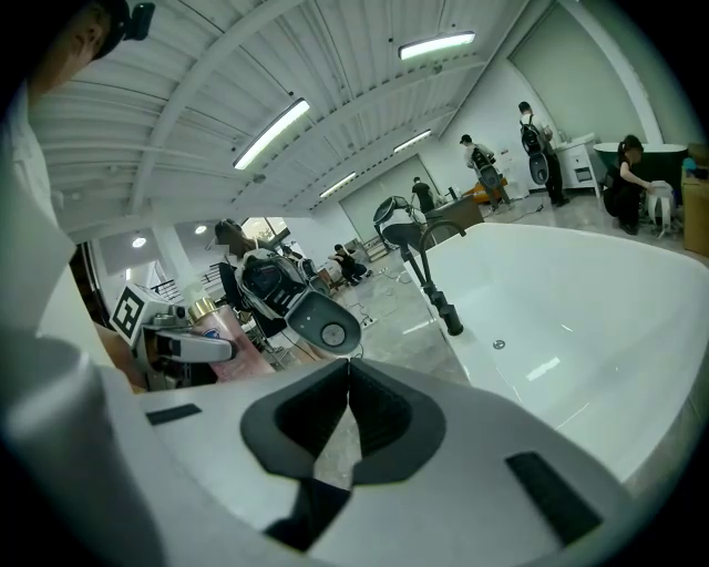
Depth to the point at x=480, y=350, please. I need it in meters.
0.34

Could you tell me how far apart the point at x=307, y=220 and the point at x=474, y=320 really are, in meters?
5.05

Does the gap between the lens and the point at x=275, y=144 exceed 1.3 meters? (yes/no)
yes

